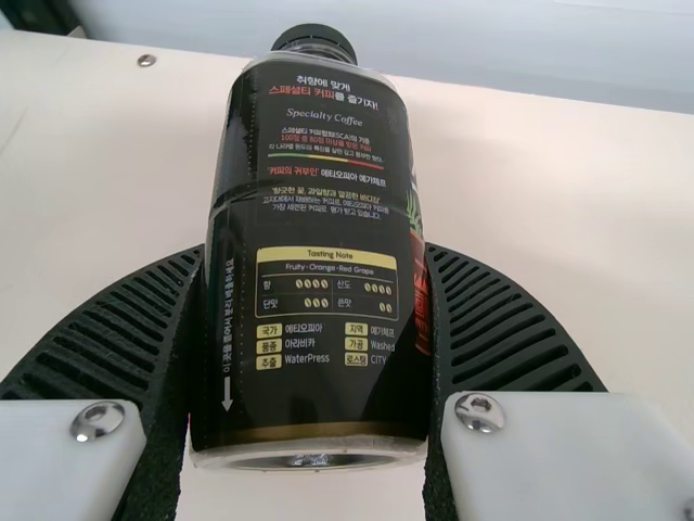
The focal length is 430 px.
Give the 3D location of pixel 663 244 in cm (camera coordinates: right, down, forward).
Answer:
(15.9, -0.8, 21.3)

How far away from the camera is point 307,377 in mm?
83

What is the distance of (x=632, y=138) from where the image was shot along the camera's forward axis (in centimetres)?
25.2

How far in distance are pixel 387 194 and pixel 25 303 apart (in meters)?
0.229

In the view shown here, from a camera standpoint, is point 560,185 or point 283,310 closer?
point 283,310

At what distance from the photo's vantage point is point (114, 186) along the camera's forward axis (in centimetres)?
27.1

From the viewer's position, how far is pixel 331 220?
0.095m

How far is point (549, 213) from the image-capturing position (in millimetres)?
229

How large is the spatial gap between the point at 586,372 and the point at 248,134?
0.291 ft

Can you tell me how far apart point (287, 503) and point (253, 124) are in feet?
0.478

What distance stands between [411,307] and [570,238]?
161mm

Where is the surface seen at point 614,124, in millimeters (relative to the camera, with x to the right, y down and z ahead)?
(165, -84, 260)

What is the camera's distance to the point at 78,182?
27.5 centimetres

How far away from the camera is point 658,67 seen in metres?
0.292

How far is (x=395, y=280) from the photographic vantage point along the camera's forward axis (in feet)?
0.315

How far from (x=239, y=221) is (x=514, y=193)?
0.612ft

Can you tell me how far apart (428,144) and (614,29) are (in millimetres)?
154

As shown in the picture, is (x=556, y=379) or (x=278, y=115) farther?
(x=278, y=115)

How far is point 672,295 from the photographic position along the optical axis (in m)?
0.199

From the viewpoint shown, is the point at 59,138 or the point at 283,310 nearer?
the point at 283,310

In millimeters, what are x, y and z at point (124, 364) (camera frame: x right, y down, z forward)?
(-42, 19, 78)

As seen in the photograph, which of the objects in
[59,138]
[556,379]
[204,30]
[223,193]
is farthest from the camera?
[204,30]

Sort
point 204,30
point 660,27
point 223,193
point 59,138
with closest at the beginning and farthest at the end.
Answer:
1. point 223,193
2. point 660,27
3. point 59,138
4. point 204,30
